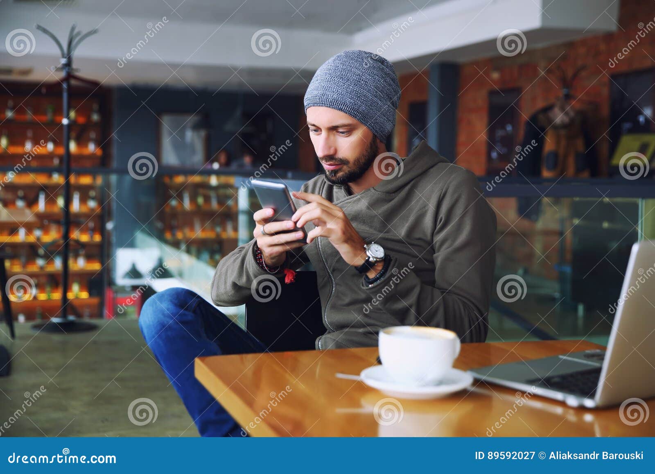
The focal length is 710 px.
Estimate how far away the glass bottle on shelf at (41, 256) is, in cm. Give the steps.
Edges: (43, 248), (39, 268)
True size ~ 14.9 cm
Size in the image = sqrt((43 - 39)**2 + (268 - 248)**2) = 20 px
Depth = focal length * true size / size in the image = 710 * 14.9 / 20 = 529.0 cm
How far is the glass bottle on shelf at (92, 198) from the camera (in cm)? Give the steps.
Edges: (92, 190), (92, 209)
True size ~ 13.2 cm
Size in the image = 209 - 190 = 19 px
Depth = focal length * true size / size in the image = 710 * 13.2 / 19 = 493.3 cm
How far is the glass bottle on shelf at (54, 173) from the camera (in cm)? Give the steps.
Edges: (56, 156), (54, 181)
True size ~ 17.7 cm
Size in the image = sqrt((56 - 54)**2 + (181 - 156)**2) = 25 px
Depth = focal length * true size / size in the image = 710 * 17.7 / 25 = 502.7 cm
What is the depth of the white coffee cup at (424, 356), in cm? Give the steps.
Edges: (378, 352), (459, 352)
True size ~ 9.7 cm
Size in the image = 459 - 378 = 81 px
Depth = focal length * true size / size in the image = 710 * 9.7 / 81 = 85.0 cm
